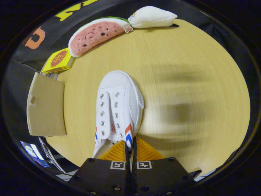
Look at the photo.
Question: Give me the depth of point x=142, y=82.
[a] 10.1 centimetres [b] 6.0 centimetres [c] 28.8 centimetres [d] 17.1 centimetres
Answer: d

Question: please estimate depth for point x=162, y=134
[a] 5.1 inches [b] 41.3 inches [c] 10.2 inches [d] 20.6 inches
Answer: a

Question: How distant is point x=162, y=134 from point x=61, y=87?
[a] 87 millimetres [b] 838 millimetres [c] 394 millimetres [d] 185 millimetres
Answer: c

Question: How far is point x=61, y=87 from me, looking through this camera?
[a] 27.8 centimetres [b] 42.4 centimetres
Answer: a

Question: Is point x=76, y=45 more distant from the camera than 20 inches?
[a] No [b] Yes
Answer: a

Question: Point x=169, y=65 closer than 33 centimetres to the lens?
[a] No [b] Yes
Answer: b

